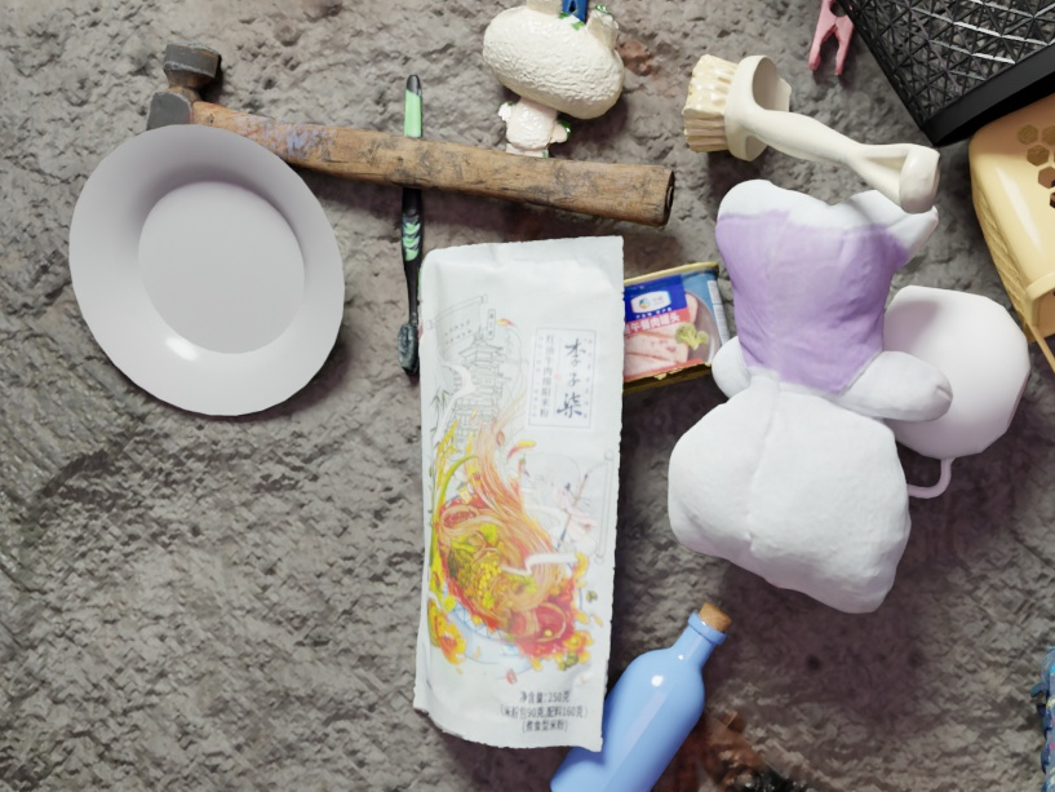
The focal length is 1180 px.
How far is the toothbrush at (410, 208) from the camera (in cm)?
71.5
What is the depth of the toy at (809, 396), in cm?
58.7
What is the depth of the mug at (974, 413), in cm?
64.0
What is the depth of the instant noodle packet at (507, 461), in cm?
65.1
